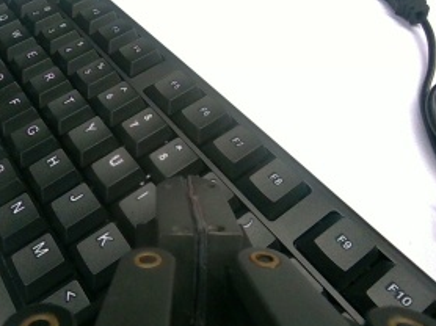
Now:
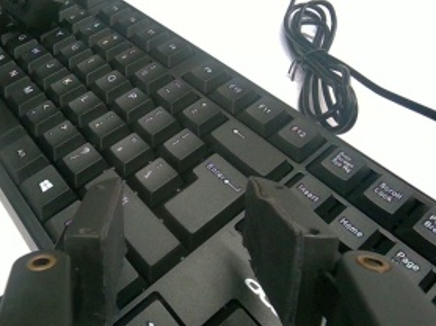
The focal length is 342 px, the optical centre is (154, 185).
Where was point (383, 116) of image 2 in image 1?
out of view
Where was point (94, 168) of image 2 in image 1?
out of view
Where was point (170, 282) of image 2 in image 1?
out of view
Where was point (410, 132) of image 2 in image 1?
out of view
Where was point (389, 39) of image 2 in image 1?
out of view
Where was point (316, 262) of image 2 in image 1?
on the gripper
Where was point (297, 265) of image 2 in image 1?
on the gripper
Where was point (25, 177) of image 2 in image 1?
out of view
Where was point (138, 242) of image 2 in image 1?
out of view
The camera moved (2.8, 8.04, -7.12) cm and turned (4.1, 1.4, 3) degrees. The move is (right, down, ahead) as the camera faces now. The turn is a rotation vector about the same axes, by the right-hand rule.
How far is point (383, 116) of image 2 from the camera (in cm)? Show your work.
Match in image 1: out of view, so can't triangulate
Depth by eye ≈ 18.2 cm
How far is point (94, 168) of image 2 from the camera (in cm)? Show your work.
Match in image 1: out of view, so can't triangulate
Depth by eye ≈ 14.7 cm
